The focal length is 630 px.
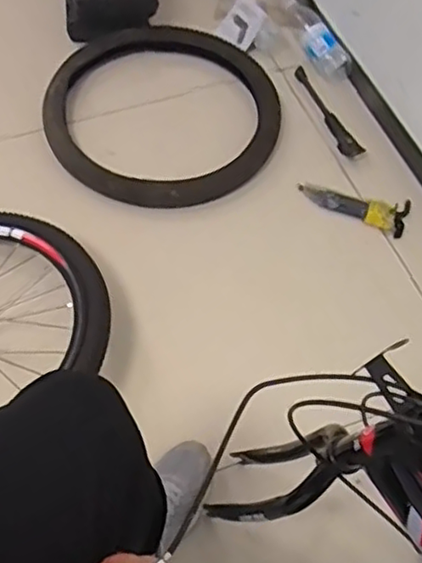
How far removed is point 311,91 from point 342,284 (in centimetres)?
44.5

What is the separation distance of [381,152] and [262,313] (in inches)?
15.64

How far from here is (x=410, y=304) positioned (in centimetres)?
117.4

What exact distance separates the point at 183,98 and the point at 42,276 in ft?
1.655

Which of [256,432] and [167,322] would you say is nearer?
[256,432]

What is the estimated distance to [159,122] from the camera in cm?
130.4

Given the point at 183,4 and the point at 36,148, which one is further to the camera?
the point at 183,4

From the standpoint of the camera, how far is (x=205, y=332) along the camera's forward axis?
1.242 meters

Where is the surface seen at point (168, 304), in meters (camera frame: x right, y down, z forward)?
(-0.085, 0.047, 1.262)

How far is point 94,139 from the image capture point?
4.270 ft

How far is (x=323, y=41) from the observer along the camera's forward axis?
138.6cm

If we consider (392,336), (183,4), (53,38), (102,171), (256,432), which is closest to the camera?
(256,432)

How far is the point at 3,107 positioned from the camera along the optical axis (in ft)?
8.324

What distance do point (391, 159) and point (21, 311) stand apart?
77.5 cm

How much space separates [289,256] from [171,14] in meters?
0.718

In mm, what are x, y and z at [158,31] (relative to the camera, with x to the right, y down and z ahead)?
(-116, -528, 1411)

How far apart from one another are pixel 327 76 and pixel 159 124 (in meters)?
0.393

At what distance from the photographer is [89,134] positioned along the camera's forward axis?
1309 millimetres

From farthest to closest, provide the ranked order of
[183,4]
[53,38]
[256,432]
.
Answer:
[53,38]
[183,4]
[256,432]

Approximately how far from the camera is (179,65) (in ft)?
4.562

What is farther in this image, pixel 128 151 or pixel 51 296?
pixel 128 151

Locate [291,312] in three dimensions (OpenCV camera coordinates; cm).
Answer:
(15.2, 6.0, 122.8)

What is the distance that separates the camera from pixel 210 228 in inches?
49.48
